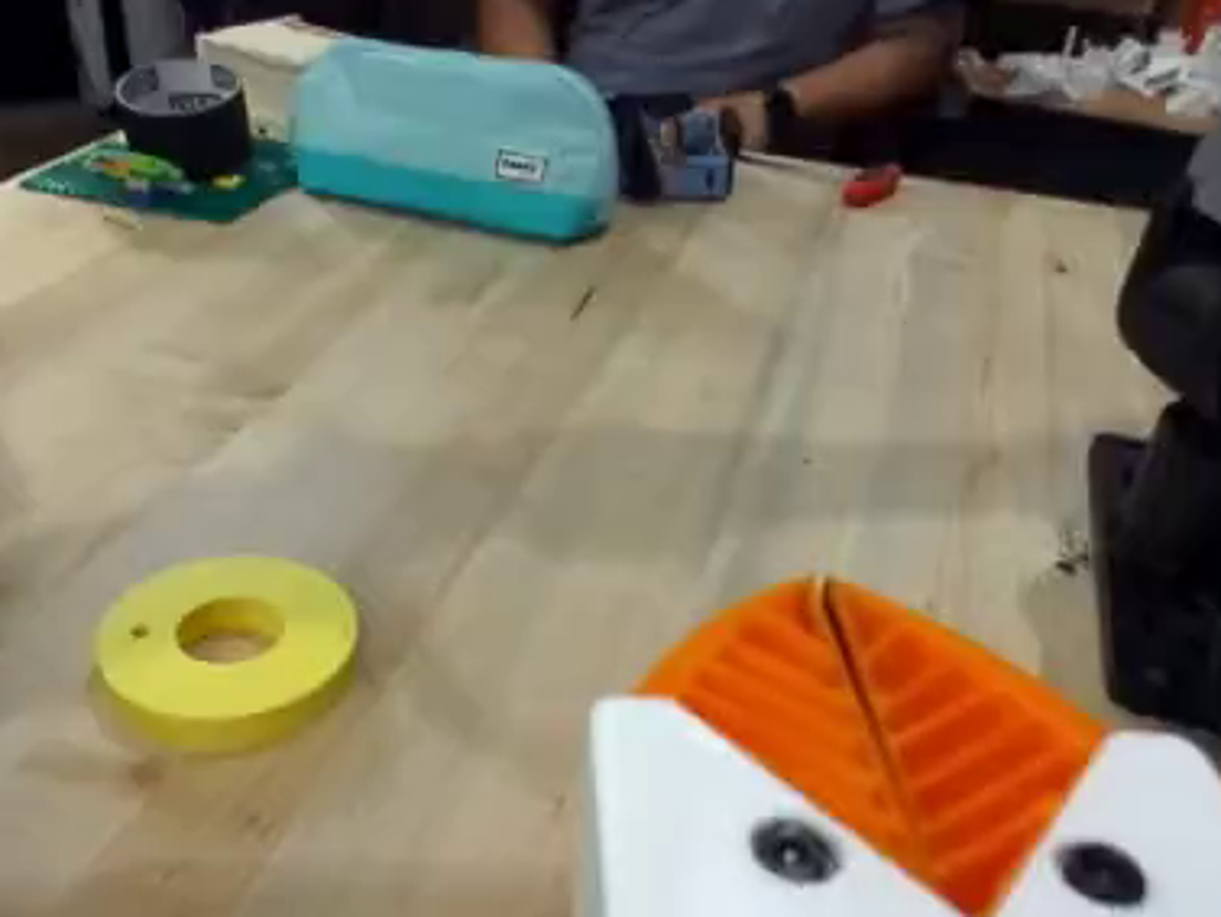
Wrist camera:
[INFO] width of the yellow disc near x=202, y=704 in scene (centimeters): 8.5
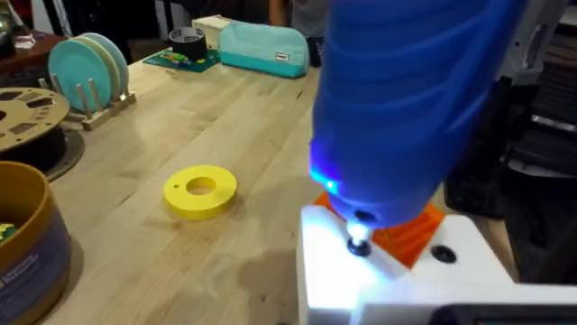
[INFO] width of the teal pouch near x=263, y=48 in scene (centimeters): 10.4
